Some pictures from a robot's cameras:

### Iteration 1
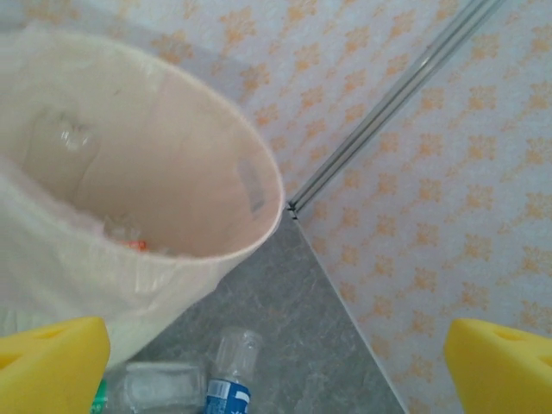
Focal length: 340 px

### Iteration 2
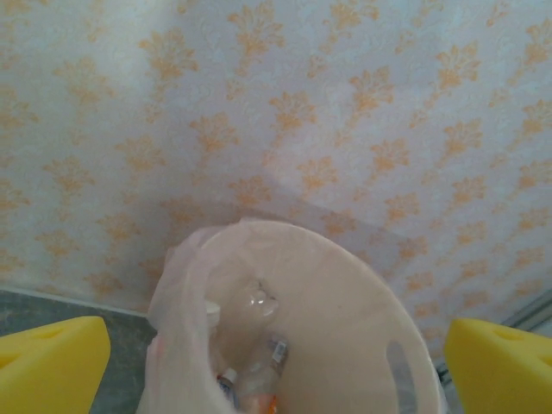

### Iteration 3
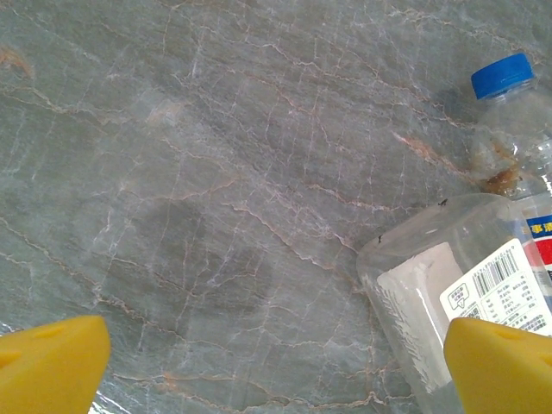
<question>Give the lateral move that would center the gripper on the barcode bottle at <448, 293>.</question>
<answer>right 8.7cm</answer>

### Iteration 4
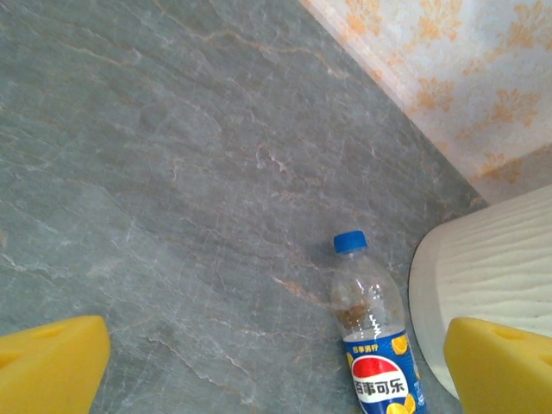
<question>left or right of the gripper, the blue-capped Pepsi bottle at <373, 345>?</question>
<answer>right</answer>
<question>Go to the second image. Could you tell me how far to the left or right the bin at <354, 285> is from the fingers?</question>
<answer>right 9.7cm</answer>

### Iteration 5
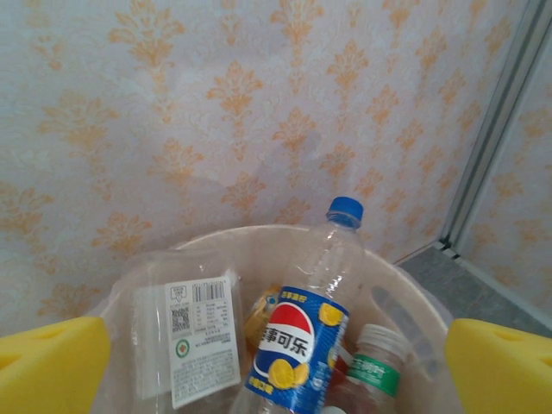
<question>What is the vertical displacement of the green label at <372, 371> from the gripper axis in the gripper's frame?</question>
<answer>down 15.8cm</answer>
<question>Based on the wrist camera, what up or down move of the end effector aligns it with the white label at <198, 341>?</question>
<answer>down 12.9cm</answer>
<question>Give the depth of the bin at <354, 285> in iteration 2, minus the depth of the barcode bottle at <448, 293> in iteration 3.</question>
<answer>25.4cm</answer>
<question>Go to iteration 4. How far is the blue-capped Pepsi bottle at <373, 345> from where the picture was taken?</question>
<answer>approximately 28.7cm</answer>
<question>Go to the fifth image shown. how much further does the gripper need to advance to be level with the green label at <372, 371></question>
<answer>approximately 11.4cm</answer>
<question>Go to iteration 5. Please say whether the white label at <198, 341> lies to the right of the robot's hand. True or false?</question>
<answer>false</answer>
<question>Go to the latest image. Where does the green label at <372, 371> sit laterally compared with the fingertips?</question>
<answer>right 7.6cm</answer>
